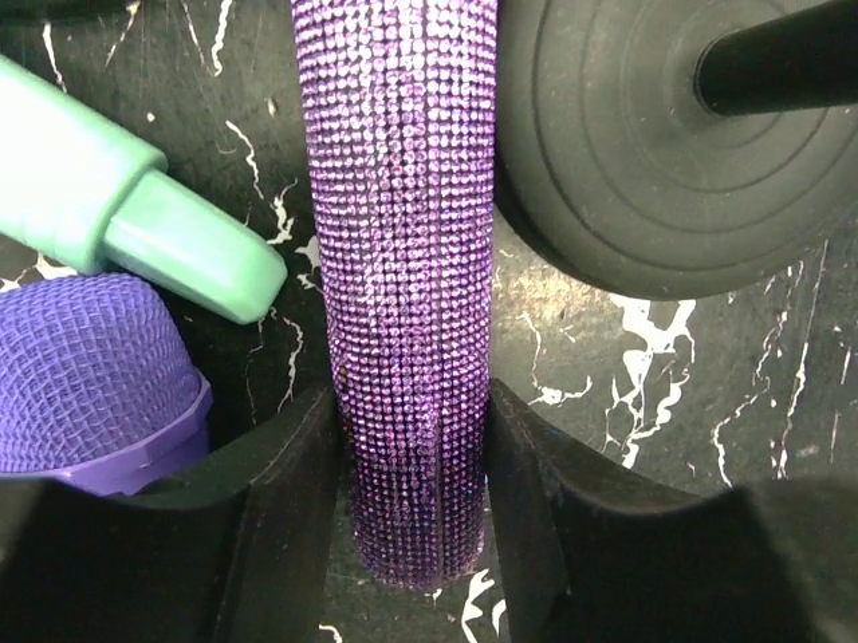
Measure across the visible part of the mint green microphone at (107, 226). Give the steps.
Real size ≈ 3.0 cm
Edge pixels: (81, 271), (155, 148)
Apparent size = √((155 − 81)² + (271 − 148)²) = 144 px
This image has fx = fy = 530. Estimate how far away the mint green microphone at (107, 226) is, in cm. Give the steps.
Depth = focal length × real size / apparent size = 530 × 3.0 / 144 = 11.0 cm
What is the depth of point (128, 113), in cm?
12.3
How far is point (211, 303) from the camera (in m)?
0.117
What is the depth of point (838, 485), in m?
0.035
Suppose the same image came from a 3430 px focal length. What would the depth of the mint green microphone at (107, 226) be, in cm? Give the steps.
Depth = focal length × real size / apparent size = 3430 × 3.0 / 144 = 71.5 cm
